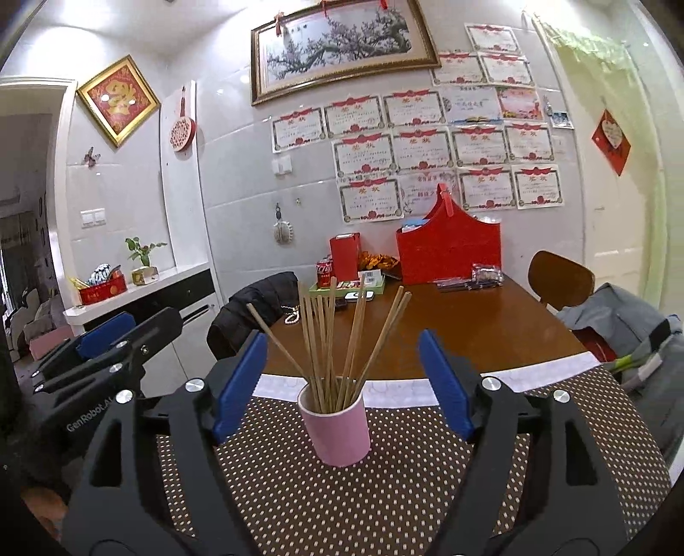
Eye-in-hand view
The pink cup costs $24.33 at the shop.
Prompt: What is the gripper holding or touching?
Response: Nothing

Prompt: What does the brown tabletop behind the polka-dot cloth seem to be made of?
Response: Wood

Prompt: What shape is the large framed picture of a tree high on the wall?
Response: Rectangular

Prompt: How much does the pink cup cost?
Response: $24.33

Prompt: Less than 30 centimeters from the camera: is that where the brown wooden table at (470, 325) is? Yes or no?
Response: no

